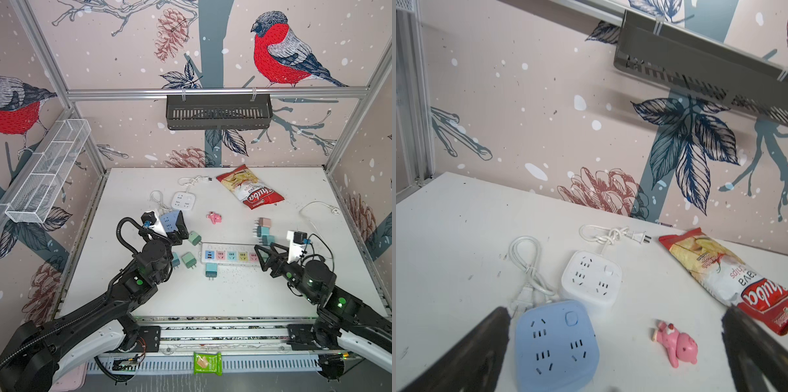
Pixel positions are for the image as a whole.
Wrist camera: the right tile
Determine the axial distance between the fingertips and the blue socket cube at (556, 346).
4.1 in
For a straight-on approach to the blue socket cube at (556, 346), what lateral and vertical repositioning does the gripper need first?
2.8 in left / 7.8 in down
